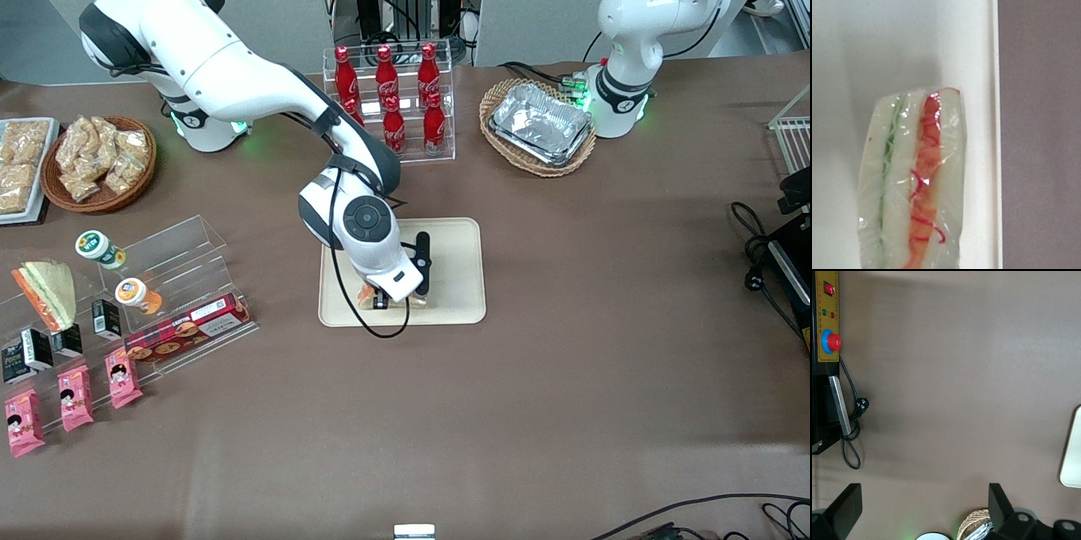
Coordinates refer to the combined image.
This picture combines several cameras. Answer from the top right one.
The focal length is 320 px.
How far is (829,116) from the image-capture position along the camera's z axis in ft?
0.77

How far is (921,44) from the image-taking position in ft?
0.76

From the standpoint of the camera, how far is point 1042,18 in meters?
0.23

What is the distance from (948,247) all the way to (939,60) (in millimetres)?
144

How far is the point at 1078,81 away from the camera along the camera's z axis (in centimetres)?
23.5

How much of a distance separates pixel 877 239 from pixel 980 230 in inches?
5.24

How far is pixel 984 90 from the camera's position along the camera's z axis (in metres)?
0.23

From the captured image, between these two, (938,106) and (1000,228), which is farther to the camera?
(1000,228)

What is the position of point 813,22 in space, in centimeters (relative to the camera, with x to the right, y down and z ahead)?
(-9.5, -8.0, 22.8)

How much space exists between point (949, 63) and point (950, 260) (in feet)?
0.48

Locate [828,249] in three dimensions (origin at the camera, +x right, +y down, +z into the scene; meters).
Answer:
(-0.094, 0.091, 0.243)

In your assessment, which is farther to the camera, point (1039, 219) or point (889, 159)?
point (1039, 219)

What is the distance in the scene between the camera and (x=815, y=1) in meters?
0.23

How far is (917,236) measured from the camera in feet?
0.40

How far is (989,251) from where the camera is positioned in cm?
24.4

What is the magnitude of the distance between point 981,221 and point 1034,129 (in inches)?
3.12

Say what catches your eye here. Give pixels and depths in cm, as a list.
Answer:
- sandwich (914, 221): 12.5 cm
